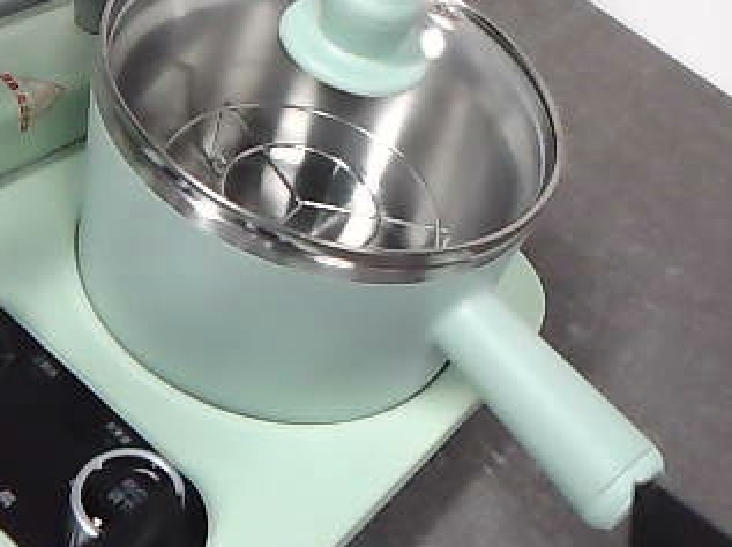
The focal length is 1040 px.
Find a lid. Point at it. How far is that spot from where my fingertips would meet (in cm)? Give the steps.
Where the fingertips would meet: at (414, 521), depth ≈ 12.3 cm
Lid: at (303, 153), depth ≈ 40.3 cm
Forward = object depth − fingertip depth = 40.3 − 12.3 = 28.0 cm
Right of the fingertips ≈ -4.1 cm
Down from the fingertips ≈ -7.5 cm
Straight-line distance = √(forward² + right² + down²) = √(28.0² + (-4.1)² + (-7.5)²) = 29.3 cm
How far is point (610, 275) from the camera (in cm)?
55.4
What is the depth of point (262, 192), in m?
0.393
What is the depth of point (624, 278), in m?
0.556
